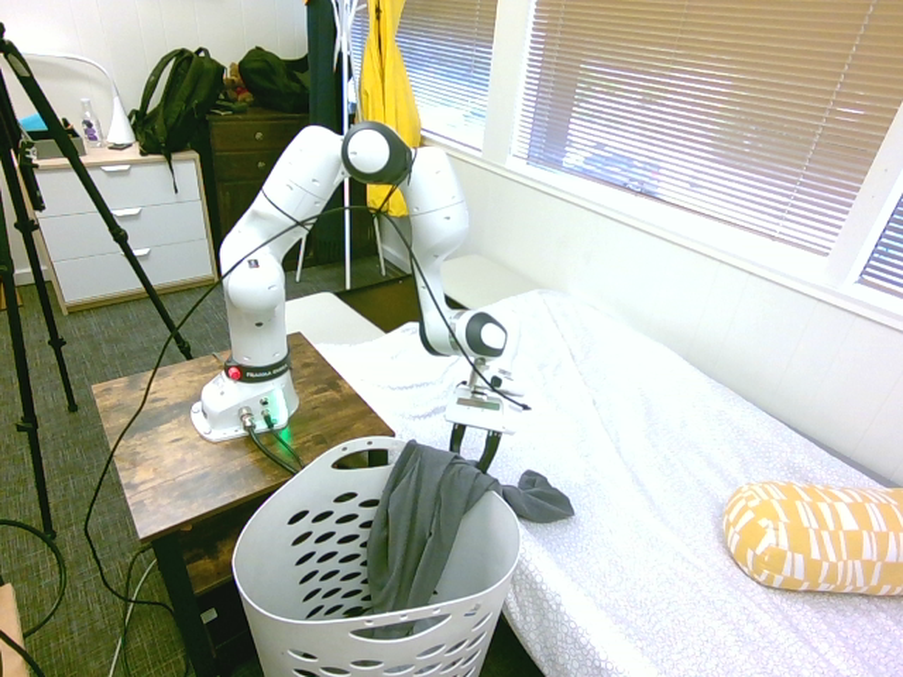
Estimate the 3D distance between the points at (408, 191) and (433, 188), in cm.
4.8
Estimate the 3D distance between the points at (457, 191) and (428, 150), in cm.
8.8
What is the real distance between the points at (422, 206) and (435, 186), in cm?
4.1
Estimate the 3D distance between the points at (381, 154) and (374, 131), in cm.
3.7
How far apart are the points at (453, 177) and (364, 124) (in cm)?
18.3
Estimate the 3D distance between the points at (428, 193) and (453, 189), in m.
0.049
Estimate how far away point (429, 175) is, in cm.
98.2
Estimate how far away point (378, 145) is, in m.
0.911
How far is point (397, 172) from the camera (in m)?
0.945
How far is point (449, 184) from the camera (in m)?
0.996
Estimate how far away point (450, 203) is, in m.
1.000
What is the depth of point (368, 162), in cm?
91.7
